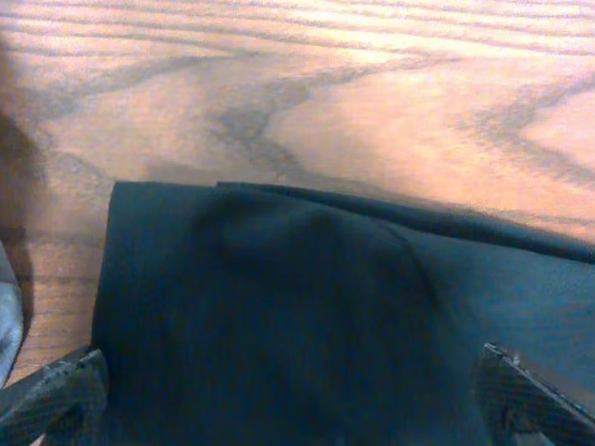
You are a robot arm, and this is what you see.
Could you check if the spot at pixel x=10, y=238 is closer to the camera than 71 mm? Answer: No.
So how far away from us is the spot at pixel x=399, y=233 in this picture (millimeters)? A rough figure will do. Answer: 152
For my depth test, please say which of the spot at pixel x=253, y=361 and the spot at pixel x=109, y=103 is the farther object. Answer: spot at pixel x=109, y=103
With the spot at pixel x=393, y=252 as zero, what's the depth of the spot at pixel x=486, y=84 (millimeters)? A rough figure will do. Answer: 33
